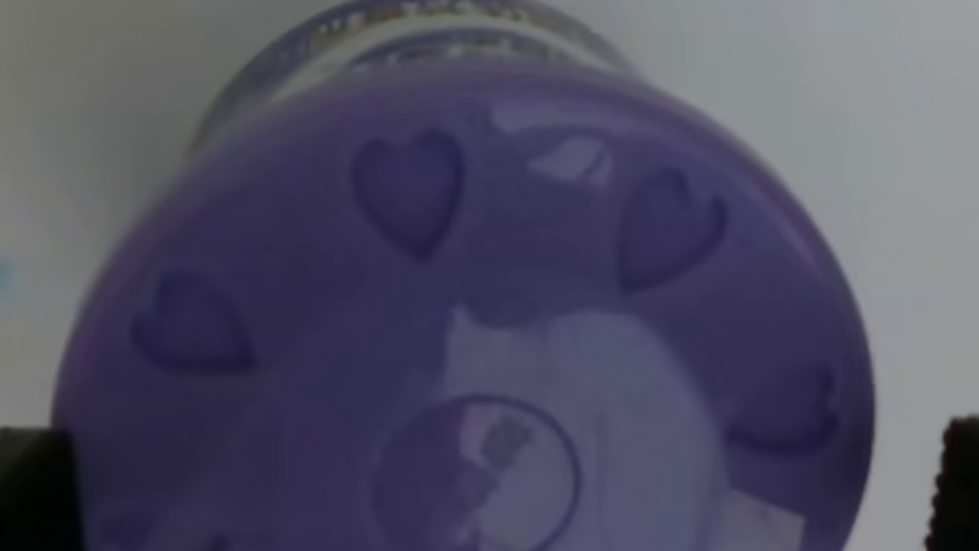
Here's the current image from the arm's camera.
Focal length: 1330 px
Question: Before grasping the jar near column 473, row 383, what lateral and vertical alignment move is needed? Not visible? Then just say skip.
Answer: 0.2 cm to the left, 1.6 cm up

